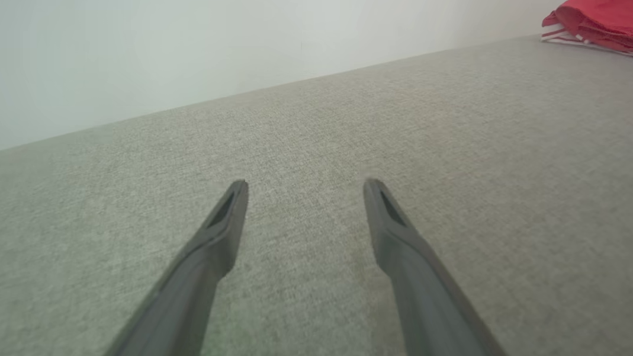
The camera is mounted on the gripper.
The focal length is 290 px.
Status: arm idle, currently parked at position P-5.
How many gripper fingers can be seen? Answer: Two
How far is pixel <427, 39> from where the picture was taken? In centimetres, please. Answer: 54.9
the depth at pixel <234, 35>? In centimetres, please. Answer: 40.5
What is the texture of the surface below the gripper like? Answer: It has a fine, speckled texture.
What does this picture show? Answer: A gripper's two dark fingers are held over a mostly bare, speckled grey surface, with a pale wall behind and a bit of red material in the top right corner.
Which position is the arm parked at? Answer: P-5
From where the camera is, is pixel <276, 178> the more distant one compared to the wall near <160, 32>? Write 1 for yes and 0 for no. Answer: 0
